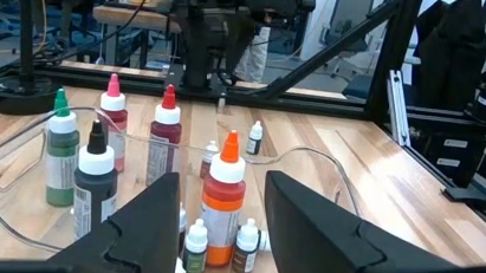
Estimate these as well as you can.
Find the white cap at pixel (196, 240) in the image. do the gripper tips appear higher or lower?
In the image, the gripper tips appear higher than the white cap at pixel (196, 240).
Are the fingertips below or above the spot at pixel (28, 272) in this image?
The fingertips appear above the spot at pixel (28, 272) in the image.
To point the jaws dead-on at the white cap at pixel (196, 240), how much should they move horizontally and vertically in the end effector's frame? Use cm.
The sideways and vertical offset from the gripper's axis to the white cap at pixel (196, 240) is 0.6 cm left and 14.3 cm down.
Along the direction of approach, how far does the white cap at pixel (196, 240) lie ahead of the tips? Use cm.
16.8 cm ahead.
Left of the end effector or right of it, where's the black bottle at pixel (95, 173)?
Looks like left.
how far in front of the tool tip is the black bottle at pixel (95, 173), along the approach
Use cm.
13.8 cm ahead.
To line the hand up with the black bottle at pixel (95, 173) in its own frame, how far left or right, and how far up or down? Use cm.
The gripper should go 7.6 cm left and 6.5 cm down.
